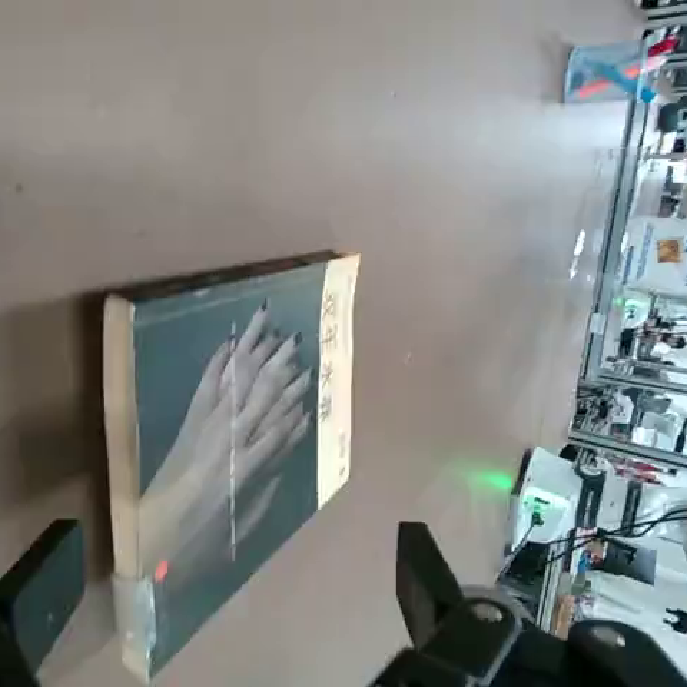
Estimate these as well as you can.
### Must the end effector translate rightward to align with the book at 228,445? (yes/no)
no

